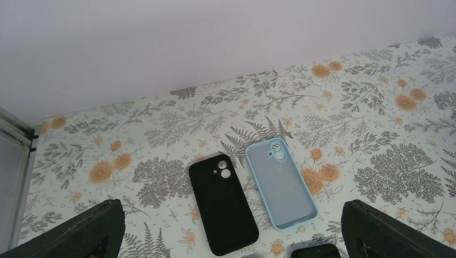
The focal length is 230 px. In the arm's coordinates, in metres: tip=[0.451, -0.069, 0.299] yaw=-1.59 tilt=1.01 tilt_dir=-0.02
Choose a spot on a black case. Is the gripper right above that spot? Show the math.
Black case: at (223, 207)
Going straight down, the gripper lands: below the image
Gap right in the image: about -0.017 m
Gap up in the image: about 0.072 m
Image right, in the arm's axes = (cos(yaw), sin(yaw)) = (cos(-1.59), sin(-1.59)) = (-0.019, -1.000)
Image up, in the arm's axes = (-sin(yaw), cos(yaw)) = (1.000, -0.019)
Move = gap right * image right + gap up * image up = -0.017 * (-0.019, -1.000) + 0.072 * (1.000, -0.019) = (0.072, 0.016) m
Target = tip + move = (0.451, -0.069) + (0.072, 0.016) = (0.523, -0.053) m
Length of the move = sqrt(0.072^2 + 0.016^2) = 0.074 m
Lined up (within 0.02 m)? 0.074 >= 0.02, so no
